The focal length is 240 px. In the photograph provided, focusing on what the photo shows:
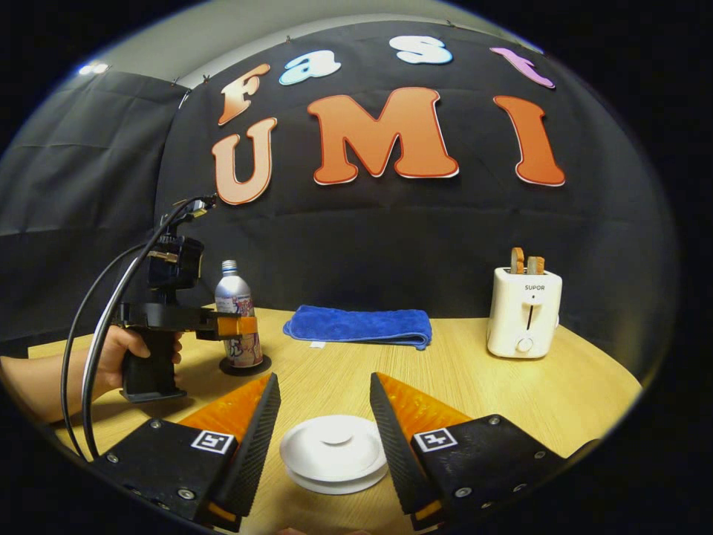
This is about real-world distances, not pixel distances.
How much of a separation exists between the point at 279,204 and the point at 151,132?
0.997 meters

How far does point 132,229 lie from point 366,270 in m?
1.002

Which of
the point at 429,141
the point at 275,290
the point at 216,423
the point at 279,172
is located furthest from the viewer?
the point at 275,290

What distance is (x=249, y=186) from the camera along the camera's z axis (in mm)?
634

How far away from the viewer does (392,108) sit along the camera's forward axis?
1.617 ft

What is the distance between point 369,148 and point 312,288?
447 millimetres

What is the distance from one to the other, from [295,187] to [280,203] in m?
0.066

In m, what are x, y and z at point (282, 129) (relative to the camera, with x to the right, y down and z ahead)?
(-0.204, -0.477, 0.581)

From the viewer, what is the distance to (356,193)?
0.554 metres

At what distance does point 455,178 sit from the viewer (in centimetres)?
48.5

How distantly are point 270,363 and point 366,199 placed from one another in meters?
0.456

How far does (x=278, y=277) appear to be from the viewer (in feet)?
2.149

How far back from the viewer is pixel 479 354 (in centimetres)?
36.4

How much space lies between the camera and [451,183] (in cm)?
49.0

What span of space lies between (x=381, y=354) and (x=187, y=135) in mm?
1216

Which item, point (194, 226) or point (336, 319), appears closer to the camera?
point (336, 319)

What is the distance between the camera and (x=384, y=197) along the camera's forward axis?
0.541 m

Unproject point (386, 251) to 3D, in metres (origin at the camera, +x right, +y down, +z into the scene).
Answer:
(0.073, -0.043, 0.564)

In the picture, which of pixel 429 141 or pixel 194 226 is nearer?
pixel 429 141

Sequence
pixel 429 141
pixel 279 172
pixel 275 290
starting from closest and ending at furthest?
pixel 429 141 → pixel 279 172 → pixel 275 290

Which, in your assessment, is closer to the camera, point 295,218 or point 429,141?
point 429,141

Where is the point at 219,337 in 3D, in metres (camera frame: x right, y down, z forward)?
(-0.160, 0.095, 0.236)

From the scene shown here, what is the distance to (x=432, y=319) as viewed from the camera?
1.861ft
